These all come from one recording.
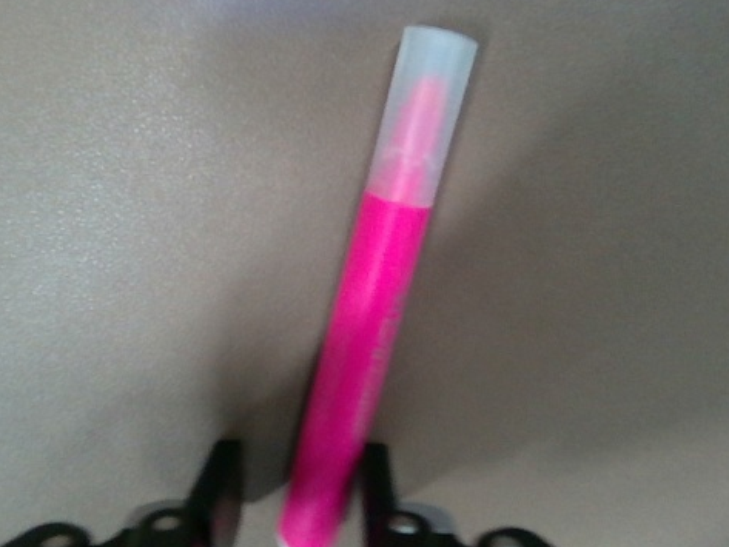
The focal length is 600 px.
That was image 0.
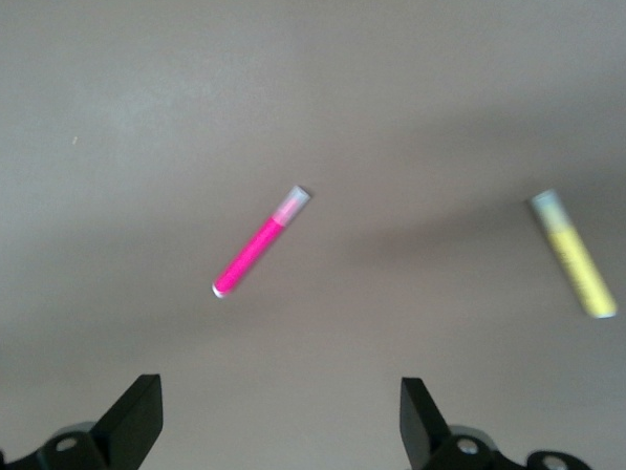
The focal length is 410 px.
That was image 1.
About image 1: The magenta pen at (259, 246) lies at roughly 37.8 centimeters from the camera.
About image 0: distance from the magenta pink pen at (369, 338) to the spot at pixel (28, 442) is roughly 9.8 centimeters
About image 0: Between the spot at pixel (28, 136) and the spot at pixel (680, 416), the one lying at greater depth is the spot at pixel (680, 416).
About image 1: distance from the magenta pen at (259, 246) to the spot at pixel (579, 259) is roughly 28.7 centimeters
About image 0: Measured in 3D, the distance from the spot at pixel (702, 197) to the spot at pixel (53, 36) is 15.4 centimeters.
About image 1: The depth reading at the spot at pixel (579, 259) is 35.8 centimeters.
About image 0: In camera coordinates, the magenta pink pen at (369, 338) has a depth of 13.7 centimeters.
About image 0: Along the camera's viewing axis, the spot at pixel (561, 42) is 13.2 centimeters out.
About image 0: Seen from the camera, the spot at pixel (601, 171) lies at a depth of 14.0 centimeters.
